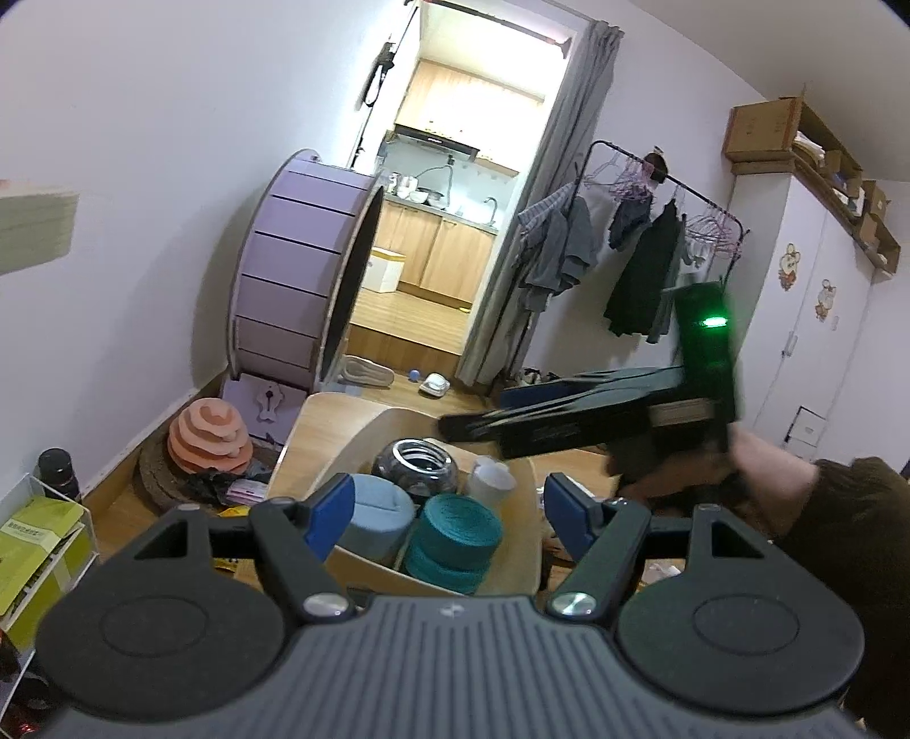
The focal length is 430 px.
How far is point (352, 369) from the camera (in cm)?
186.3
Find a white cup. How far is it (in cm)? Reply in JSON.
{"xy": [491, 479], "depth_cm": 29.8}
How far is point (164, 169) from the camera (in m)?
0.627
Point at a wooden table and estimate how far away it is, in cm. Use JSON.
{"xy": [319, 421], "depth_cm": 44.1}
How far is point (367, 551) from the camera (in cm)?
20.0
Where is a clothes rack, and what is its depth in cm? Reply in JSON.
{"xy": [697, 194], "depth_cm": 181.1}
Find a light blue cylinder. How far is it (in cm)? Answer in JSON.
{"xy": [379, 512], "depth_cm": 21.2}
